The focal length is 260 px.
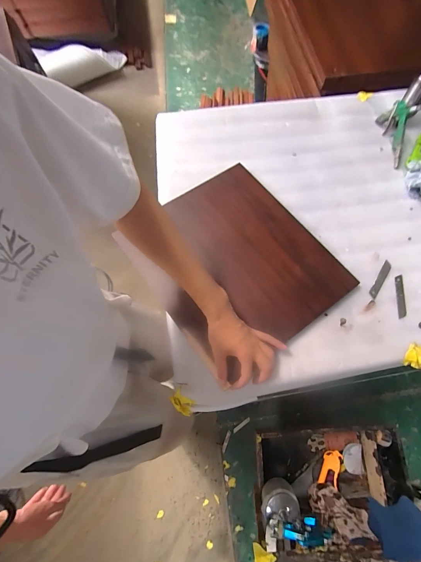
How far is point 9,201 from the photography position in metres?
0.275

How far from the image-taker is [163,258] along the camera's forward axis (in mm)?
428

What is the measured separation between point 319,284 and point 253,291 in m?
0.140

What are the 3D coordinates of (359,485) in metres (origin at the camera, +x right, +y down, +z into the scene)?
(0.519, 0.712, 0.737)

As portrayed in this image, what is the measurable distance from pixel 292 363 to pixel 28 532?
593 millimetres

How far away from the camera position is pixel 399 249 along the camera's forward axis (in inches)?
21.59

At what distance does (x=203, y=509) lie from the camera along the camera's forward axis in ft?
3.678

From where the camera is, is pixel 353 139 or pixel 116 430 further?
pixel 353 139

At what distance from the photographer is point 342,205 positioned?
624 mm

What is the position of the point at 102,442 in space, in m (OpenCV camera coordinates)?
(-0.188, 0.296, 0.461)

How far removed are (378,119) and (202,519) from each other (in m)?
1.711

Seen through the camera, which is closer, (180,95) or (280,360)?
(280,360)

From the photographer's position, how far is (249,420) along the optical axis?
1.247 meters

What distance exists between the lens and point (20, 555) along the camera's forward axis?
122.8 centimetres

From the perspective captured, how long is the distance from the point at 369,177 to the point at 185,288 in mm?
578

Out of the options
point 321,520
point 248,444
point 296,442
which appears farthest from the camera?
point 248,444

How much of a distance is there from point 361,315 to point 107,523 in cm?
152.9

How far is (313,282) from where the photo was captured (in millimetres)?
520

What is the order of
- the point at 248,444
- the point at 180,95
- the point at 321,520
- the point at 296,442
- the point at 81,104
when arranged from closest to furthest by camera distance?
the point at 81,104
the point at 321,520
the point at 296,442
the point at 248,444
the point at 180,95

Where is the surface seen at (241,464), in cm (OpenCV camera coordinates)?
(16.4, 92.9, 116.4)

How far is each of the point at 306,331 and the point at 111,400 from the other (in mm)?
385

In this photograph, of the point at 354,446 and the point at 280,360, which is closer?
the point at 280,360

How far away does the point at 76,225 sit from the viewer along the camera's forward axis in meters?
0.332
